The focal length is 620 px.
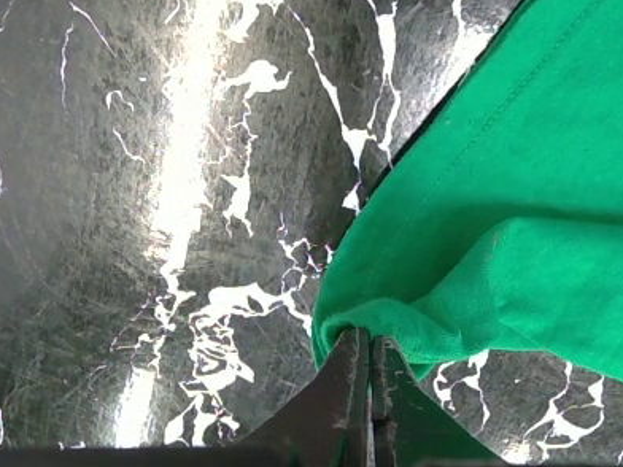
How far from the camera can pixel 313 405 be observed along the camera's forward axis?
0.097m

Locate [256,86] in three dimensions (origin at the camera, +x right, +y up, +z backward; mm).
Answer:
(-16, 44, -191)

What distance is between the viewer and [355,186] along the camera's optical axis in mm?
203

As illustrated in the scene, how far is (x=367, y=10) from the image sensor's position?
7.09 inches

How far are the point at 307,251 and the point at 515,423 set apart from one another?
0.114 m

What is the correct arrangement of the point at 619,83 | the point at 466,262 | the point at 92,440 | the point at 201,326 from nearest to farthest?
the point at 619,83, the point at 466,262, the point at 201,326, the point at 92,440

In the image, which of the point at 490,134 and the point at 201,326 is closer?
the point at 490,134

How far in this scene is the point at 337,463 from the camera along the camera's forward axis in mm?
72

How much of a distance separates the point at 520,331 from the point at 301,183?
0.306 ft

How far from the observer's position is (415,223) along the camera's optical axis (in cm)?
20.5

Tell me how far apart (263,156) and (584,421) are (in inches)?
6.56

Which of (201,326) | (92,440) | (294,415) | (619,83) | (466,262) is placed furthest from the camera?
(92,440)

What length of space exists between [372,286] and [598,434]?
12.1 cm

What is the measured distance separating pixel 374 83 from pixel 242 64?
39mm

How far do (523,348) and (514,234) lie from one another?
0.046 metres

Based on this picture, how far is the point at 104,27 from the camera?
0.187 m

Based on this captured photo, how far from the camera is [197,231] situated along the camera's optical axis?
21.3 centimetres

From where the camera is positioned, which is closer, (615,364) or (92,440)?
(615,364)

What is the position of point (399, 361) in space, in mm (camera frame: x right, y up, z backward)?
(18, -25, -121)

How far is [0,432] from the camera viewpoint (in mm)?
255

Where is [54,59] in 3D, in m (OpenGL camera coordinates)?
(-0.074, 0.050, -0.192)

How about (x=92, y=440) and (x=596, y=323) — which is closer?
(x=596, y=323)

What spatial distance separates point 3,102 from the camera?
198 millimetres
